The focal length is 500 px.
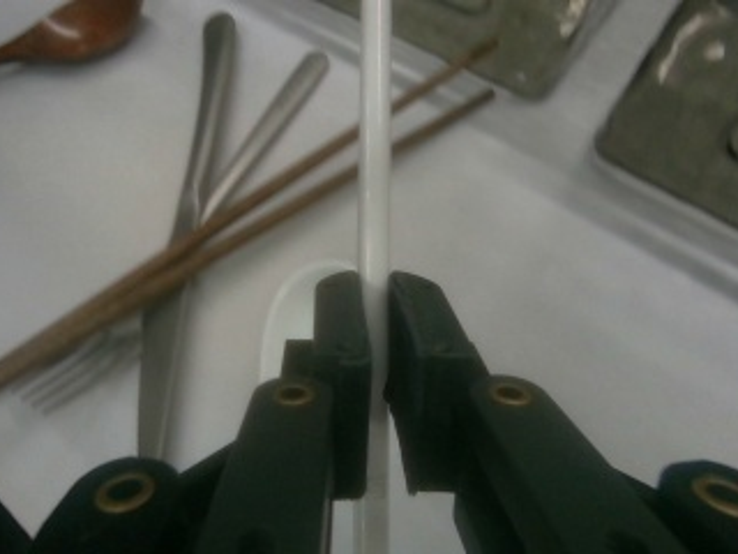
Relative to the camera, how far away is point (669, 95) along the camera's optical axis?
170 mm

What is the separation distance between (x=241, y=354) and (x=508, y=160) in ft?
0.442

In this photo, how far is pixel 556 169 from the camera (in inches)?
8.33

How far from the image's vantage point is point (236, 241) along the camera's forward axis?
7.58 inches

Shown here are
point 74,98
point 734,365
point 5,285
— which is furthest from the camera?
point 74,98

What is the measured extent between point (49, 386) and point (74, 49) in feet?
0.538

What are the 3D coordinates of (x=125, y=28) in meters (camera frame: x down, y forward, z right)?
(-0.124, 0.239, -0.121)

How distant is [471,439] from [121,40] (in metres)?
0.264

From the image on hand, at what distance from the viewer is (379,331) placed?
0.088m

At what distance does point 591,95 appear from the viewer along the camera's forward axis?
22.3 cm

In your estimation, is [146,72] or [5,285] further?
[146,72]

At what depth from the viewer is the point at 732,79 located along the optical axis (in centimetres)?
15.3

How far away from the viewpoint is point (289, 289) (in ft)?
0.579

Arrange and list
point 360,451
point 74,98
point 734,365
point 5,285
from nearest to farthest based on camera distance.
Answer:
point 360,451 < point 734,365 < point 5,285 < point 74,98

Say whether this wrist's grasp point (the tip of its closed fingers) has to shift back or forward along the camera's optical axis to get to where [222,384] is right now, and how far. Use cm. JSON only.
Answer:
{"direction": "forward", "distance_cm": 7.2}

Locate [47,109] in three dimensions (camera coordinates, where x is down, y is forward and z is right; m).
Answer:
(-0.083, 0.235, -0.160)

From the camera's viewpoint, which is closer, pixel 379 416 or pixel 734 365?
pixel 379 416

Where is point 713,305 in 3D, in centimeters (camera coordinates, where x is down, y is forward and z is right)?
(1.0, 18.9, 12.3)

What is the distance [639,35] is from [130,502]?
0.268 metres

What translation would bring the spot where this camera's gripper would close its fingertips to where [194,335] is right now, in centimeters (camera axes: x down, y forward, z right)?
(1.7, 7.9, -6.8)

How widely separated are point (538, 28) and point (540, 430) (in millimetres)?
174

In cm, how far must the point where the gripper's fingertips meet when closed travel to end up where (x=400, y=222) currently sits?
9.8

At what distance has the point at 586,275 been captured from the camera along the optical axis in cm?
19.5

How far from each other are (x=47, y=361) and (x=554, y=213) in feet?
0.682

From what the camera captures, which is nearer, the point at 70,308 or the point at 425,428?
the point at 425,428

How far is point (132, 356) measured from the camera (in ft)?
0.614

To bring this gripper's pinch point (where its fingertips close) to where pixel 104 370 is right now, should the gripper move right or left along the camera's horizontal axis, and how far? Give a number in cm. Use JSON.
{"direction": "left", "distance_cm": 10.2}
